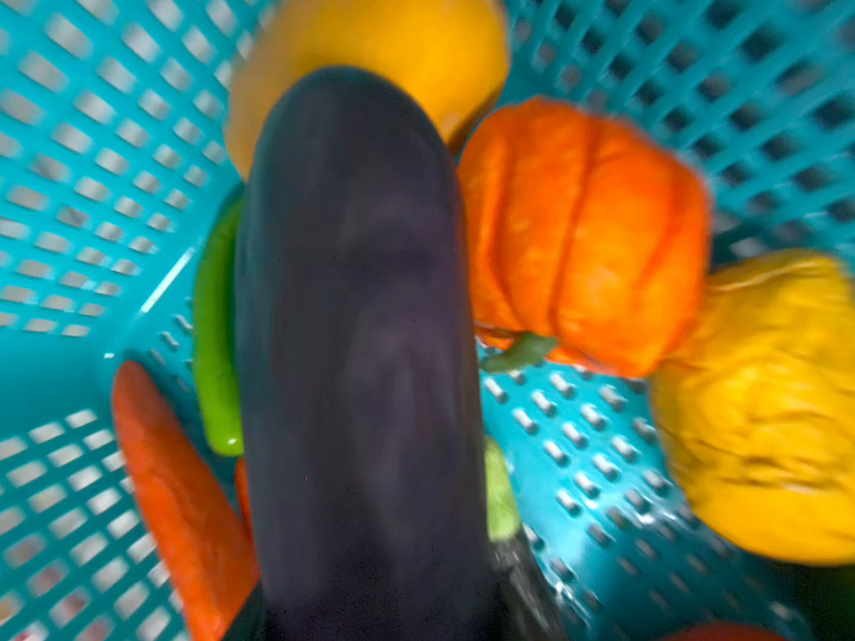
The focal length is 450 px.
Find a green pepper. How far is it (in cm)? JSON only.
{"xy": [214, 339], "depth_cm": 16.3}
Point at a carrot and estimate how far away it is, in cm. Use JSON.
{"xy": [179, 498], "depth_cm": 15.9}
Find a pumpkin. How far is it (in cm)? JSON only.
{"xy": [585, 236], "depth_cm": 9.9}
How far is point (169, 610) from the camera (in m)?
0.15
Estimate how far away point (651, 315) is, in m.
0.10
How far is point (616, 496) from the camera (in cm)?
16.4
